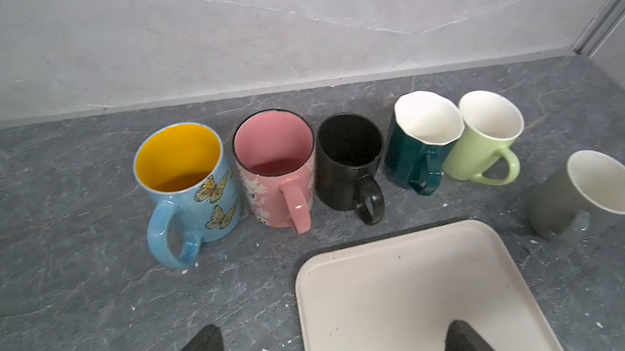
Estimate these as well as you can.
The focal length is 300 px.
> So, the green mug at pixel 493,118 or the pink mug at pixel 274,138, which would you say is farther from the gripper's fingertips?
the green mug
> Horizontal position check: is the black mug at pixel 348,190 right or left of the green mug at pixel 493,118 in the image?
left
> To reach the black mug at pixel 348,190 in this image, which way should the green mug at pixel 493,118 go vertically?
down
